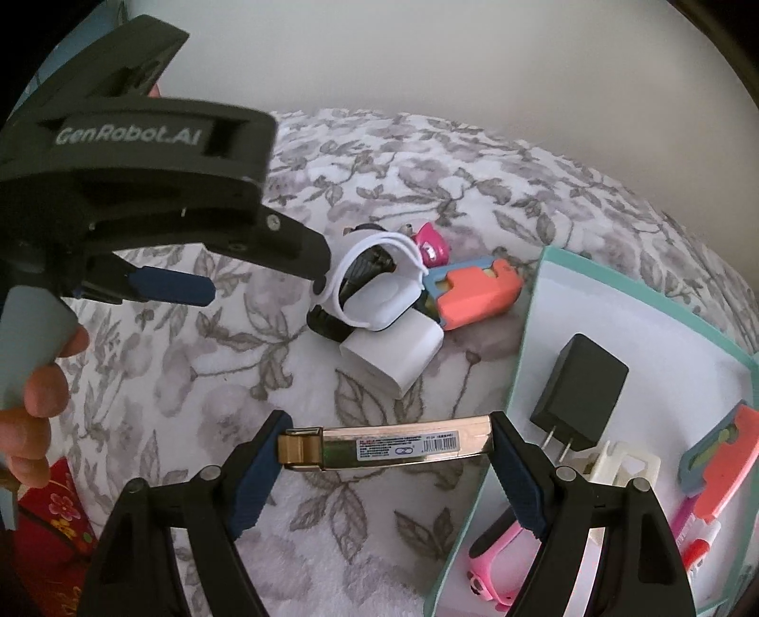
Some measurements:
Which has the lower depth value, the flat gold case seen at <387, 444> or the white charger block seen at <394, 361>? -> flat gold case
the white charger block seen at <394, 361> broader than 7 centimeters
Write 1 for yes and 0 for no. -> 0
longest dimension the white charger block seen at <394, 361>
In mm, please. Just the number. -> 54
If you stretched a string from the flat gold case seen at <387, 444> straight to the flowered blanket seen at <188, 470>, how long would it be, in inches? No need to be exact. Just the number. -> 6
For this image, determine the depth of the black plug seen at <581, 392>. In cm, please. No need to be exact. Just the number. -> 12
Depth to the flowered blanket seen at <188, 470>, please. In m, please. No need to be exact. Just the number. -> 0.15
